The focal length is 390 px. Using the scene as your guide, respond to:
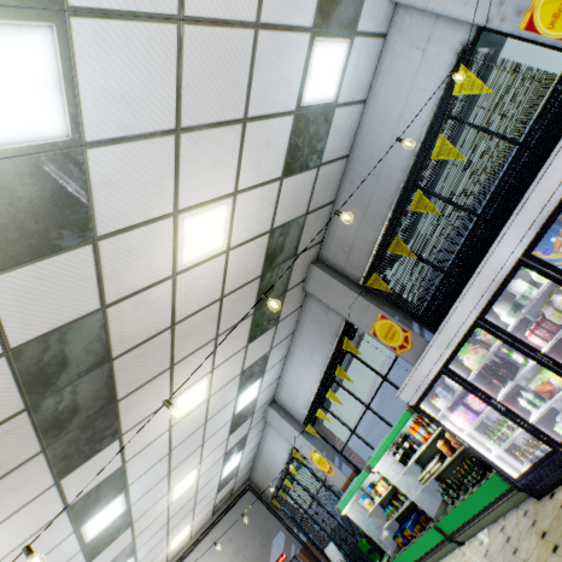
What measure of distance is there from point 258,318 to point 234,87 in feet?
14.4

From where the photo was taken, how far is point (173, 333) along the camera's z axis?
5367mm

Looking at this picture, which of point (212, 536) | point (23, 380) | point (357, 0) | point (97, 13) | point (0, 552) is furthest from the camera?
point (212, 536)

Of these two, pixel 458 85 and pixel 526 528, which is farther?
pixel 526 528

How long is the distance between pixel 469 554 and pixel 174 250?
689 cm

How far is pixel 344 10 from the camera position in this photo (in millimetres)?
4351

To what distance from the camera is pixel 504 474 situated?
561cm

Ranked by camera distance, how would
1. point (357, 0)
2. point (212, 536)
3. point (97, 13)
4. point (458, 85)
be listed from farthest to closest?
point (212, 536)
point (458, 85)
point (357, 0)
point (97, 13)

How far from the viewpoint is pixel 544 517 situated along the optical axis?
4.98m

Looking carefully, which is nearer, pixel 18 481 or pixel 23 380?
pixel 23 380

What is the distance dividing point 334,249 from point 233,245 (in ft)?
9.06

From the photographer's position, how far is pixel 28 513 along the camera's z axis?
16.8 ft

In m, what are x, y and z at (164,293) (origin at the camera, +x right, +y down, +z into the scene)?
(-1.41, 0.15, 4.74)

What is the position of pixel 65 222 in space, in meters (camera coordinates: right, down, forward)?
(-1.79, -0.49, 3.24)

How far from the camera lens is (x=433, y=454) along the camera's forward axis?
7.64 meters

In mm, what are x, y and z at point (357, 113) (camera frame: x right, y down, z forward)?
(1192, -2599, 5878)

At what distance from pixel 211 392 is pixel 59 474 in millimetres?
2810

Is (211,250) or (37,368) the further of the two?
(211,250)

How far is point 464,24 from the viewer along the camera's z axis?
4668mm

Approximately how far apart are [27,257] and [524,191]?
554cm

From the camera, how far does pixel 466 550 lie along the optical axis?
22.2ft

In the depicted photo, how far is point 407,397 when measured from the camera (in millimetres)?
6217

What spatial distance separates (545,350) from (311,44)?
14.8 feet
